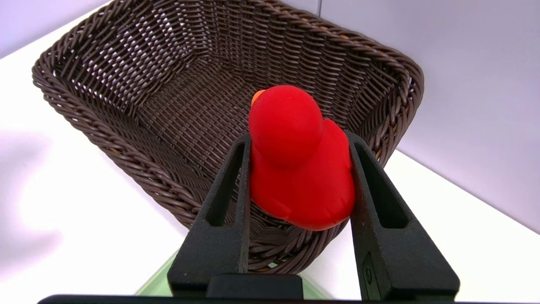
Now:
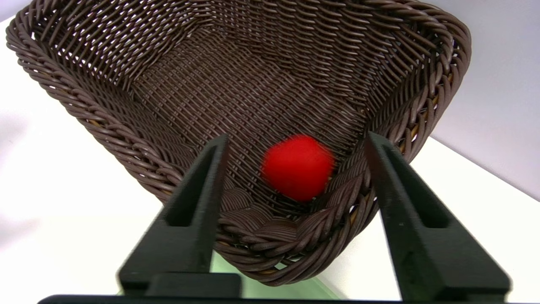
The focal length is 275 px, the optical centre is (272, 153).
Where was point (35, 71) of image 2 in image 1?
[59, 105]
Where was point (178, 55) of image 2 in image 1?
[178, 83]
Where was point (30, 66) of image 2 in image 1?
[54, 102]
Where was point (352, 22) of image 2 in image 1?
[330, 59]
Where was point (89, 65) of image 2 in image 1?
[100, 95]
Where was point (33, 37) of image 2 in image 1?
[54, 74]
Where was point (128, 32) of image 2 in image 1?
[134, 65]
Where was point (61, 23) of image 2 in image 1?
[78, 61]
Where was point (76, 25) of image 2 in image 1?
[90, 62]
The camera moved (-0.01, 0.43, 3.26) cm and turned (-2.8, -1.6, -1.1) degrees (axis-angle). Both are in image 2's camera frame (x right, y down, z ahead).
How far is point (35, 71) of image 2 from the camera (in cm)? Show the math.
Same point in image 1: (59, 105)
Lens distortion: small
With the camera's turn undone = (59, 105) rotated by (2.8, 1.6, 1.1) degrees = (70, 88)
Disparity in x = 70 - 35 = 35 px
Pixels from centre = 70 - 272 = -202 px
Depth = (focal length * move right - pixels from centre * move ahead) / disparity = (275 * (-0.01) - (-202) * 3.26) / 35 = (-2.75 - (-658.52)) / 35 = 655.77 / 35 = 18.7 cm
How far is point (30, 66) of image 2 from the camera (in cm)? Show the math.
Same point in image 1: (54, 102)
Lens distortion: small
With the camera's turn undone = (54, 102) rotated by (2.8, 1.6, 1.1) degrees = (65, 85)
Disparity in x = 65 - 30 = 35 px
Pixels from centre = 65 - 272 = -207 px
Depth = (focal length * move right - pixels from centre * move ahead) / disparity = (275 * (-0.01) - (-207) * 3.26) / 35 = (-2.75 - (-674.82)) / 35 = 672.07 / 35 = 19.2 cm
